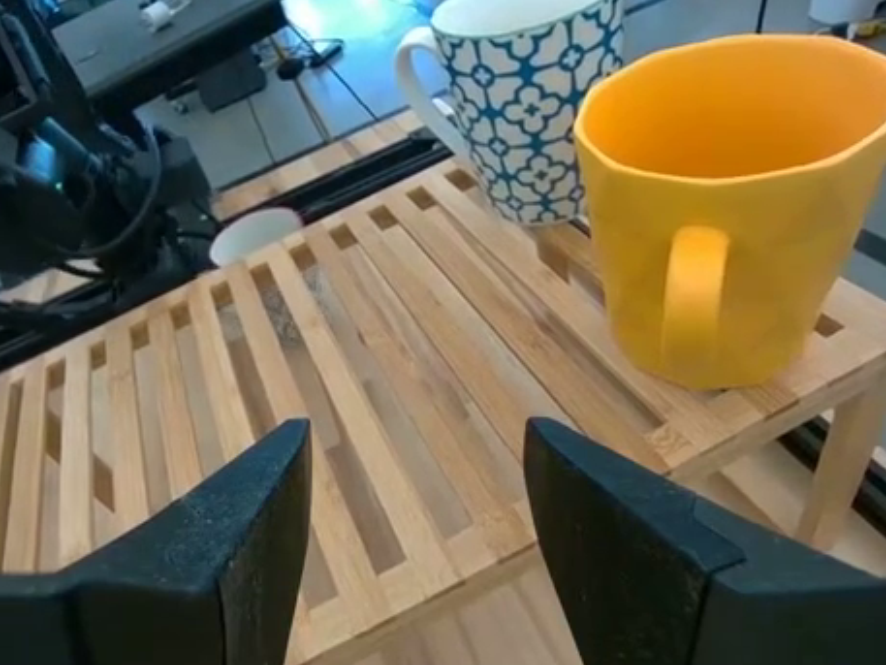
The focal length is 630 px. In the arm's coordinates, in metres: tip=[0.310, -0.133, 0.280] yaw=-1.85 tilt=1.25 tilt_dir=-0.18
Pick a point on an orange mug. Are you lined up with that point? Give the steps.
Orange mug: at (739, 194)
Going straight down, the gripper lands: below the image
Error right in the image ≈ 0.087 m
Error up in the image ≈ 0.079 m
Image right, in the arm's axes = (cos(yaw), sin(yaw)) = (cos(-1.85), sin(-1.85)) = (-0.276, -0.961)
Image up, in the arm's axes = (-sin(yaw), cos(yaw)) = (0.961, -0.276)
Move = error right × image right + error up × image up = 0.087 × (-0.276, -0.961) + 0.079 × (0.961, -0.276) = (0.052, -0.105) m
New position = tip + move = (0.310, -0.133) + (0.052, -0.105) = (0.362, -0.238) m
Length of the move = √(0.052² + (-0.105)²) = 0.117 m
Lined up (within 0.02 m)? 0.117 ≥ 0.02, so no
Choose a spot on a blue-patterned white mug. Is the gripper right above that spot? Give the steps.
Blue-patterned white mug: at (528, 78)
Going straight down, the gripper lands: below the image
Error right in the image ≈ 0.055 m
Error up in the image ≈ 0.201 m
Image right, in the arm's axes = (cos(yaw), sin(yaw)) = (cos(-1.85), sin(-1.85)) = (-0.276, -0.961)
Image up, in the arm's axes = (-sin(yaw), cos(yaw)) = (0.961, -0.276)
Move = error right × image right + error up × image up = 0.055 × (-0.276, -0.961) + 0.201 × (0.961, -0.276) = (0.178, -0.108) m
New position = tip + move = (0.310, -0.133) + (0.178, -0.108) = (0.488, -0.241) m
Length of the move = √(0.178² + (-0.108)²) = 0.208 m
Lined up (within 0.02 m)? 0.208 ≥ 0.02, so no
